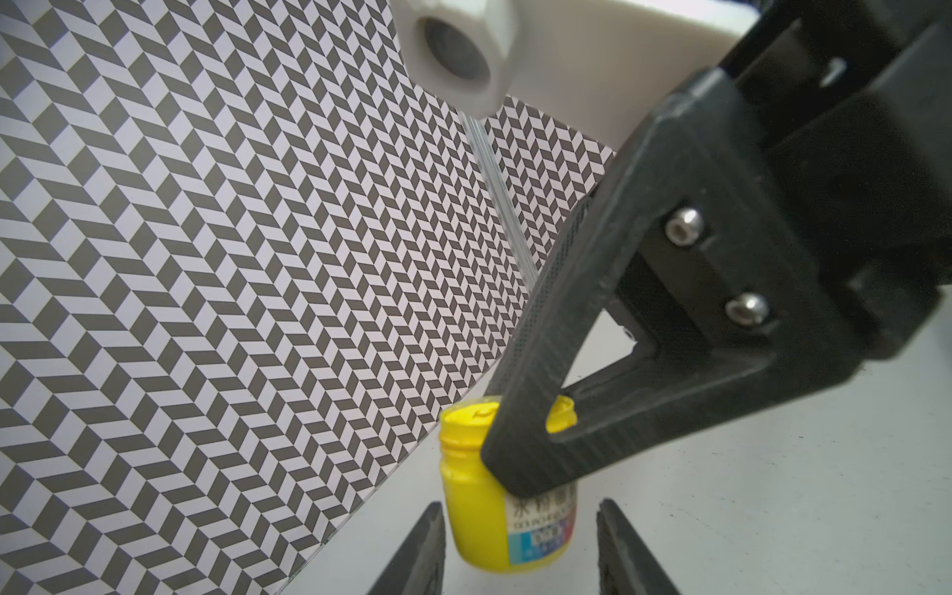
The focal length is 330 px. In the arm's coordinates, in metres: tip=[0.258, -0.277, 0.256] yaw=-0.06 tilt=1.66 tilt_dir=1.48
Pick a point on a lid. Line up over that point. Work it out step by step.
Lid: at (467, 418)
Going straight down, the gripper lands at: (506, 508)
Offset right in the image: about 0.003 m
Offset up in the image: about 0.001 m
Image right, in the arm's axes = (cos(yaw), sin(yaw)) = (cos(-0.06), sin(-0.06)) = (0.998, -0.060)
Image up, in the arm's axes = (-sin(yaw), cos(yaw)) = (0.060, 0.998)
Move = offset right * image right + offset up * image up = 0.003 * (0.998, -0.060) + 0.001 * (0.060, 0.998) = (0.003, 0.001) m
Target = tip + move = (0.258, -0.277) + (0.003, 0.001) = (0.261, -0.276) m
Length of the move = sqrt(0.003^2 + 0.001^2) = 0.003 m
Lined up before the move (within 0.02 m)? 0.003 < 0.02, so yes
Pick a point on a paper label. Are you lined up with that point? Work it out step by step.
Paper label: at (540, 519)
Going straight down, the gripper lands at: (506, 508)
Offset right in the image: about 0.011 m
Offset up in the image: about -0.010 m
Image right, in the arm's axes = (cos(yaw), sin(yaw)) = (cos(-0.06), sin(-0.06)) = (0.998, -0.060)
Image up, in the arm's axes = (-sin(yaw), cos(yaw)) = (0.060, 0.998)
Move = offset right * image right + offset up * image up = 0.011 * (0.998, -0.060) + (-0.010) * (0.060, 0.998) = (0.010, -0.011) m
Target = tip + move = (0.258, -0.277) + (0.010, -0.011) = (0.268, -0.288) m
Length of the move = sqrt(0.010^2 + (-0.011)^2) = 0.015 m
Lined up (within 0.02 m)? 0.015 < 0.02, so yes
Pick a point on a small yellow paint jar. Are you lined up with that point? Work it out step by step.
Small yellow paint jar: at (510, 534)
Going straight down, the gripper lands at: (506, 508)
Offset right in the image: about 0.003 m
Offset up in the image: about -0.012 m
Image right, in the arm's axes = (cos(yaw), sin(yaw)) = (cos(-0.06), sin(-0.06)) = (0.998, -0.060)
Image up, in the arm's axes = (-sin(yaw), cos(yaw)) = (0.060, 0.998)
Move = offset right * image right + offset up * image up = 0.003 * (0.998, -0.060) + (-0.012) * (0.060, 0.998) = (0.002, -0.012) m
Target = tip + move = (0.258, -0.277) + (0.002, -0.012) = (0.260, -0.289) m
Length of the move = sqrt(0.002^2 + (-0.012)^2) = 0.012 m
Lined up (within 0.02 m)? 0.012 < 0.02, so yes
